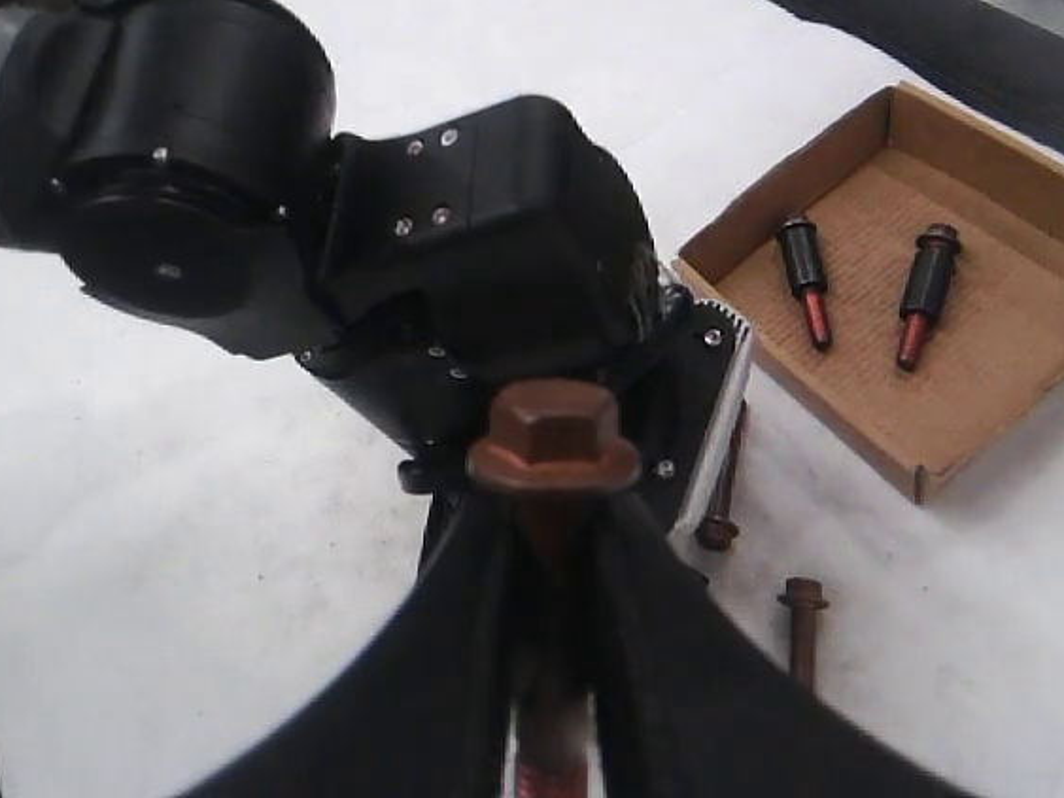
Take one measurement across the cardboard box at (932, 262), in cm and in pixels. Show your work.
Actual size ~ 15.9 cm
Endpoints: (787, 390), (1050, 159)
Apparent size = sqrt((1050 - 787)**2 + (390 - 159)**2) = 350 px
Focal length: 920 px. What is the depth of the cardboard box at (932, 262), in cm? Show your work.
Depth = focal length * actual size / apparent size = 920 * 15.9 / 350 = 41.8 cm
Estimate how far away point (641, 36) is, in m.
0.607
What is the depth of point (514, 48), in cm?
63.7
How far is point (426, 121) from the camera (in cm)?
62.3
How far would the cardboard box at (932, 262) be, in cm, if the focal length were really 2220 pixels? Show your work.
Depth = focal length * actual size / apparent size = 2220 * 15.9 / 350 = 100.9 cm
